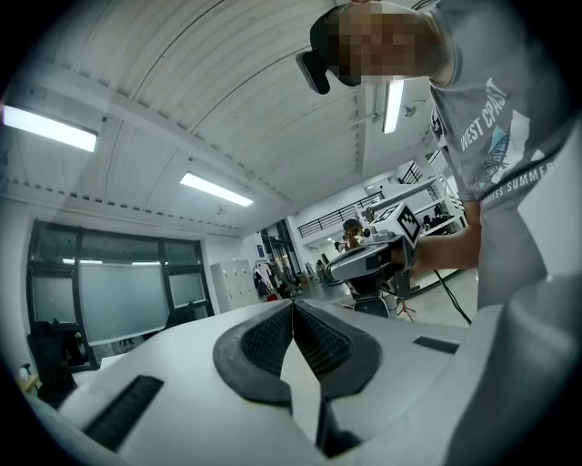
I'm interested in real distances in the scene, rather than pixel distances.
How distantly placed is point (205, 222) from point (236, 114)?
9.020 feet

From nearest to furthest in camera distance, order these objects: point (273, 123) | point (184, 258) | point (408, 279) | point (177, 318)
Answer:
point (408, 279), point (273, 123), point (177, 318), point (184, 258)

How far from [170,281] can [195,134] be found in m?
2.799

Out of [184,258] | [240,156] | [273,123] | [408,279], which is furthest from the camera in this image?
[184,258]

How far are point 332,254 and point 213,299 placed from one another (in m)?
4.205

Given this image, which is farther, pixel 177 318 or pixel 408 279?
pixel 177 318

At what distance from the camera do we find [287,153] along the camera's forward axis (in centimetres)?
204.7

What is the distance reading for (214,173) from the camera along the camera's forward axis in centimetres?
188.7

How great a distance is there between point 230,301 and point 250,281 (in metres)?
0.831

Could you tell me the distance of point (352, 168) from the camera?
3.005 metres

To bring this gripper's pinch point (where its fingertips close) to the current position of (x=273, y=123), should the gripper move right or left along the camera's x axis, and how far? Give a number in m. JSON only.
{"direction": "left", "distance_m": 0.242}

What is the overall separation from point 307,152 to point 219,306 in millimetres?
3649

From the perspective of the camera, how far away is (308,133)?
1764 mm

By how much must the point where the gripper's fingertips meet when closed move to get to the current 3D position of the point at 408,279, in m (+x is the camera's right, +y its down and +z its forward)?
(0.189, 0.025, 0.073)

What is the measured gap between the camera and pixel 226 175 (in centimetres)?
203.5

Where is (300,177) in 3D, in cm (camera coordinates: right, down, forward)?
(18.5, -119.4, 277.0)

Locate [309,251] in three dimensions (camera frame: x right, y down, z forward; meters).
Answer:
(0.714, 0.733, 5.421)

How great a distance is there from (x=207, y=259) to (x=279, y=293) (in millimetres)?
2519

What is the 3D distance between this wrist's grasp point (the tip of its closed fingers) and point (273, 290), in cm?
443.7

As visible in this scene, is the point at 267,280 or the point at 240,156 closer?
the point at 240,156

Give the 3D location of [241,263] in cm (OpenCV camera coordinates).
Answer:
(-128.9, 77.2, 334.9)

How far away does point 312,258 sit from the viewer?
5.363m

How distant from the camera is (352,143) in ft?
7.109

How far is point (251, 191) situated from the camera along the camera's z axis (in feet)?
8.877

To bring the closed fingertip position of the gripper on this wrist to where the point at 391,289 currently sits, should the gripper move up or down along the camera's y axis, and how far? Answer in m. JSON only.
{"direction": "down", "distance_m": 0.041}

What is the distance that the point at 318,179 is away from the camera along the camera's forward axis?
10.131 ft

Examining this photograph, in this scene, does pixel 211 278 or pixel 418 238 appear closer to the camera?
pixel 418 238
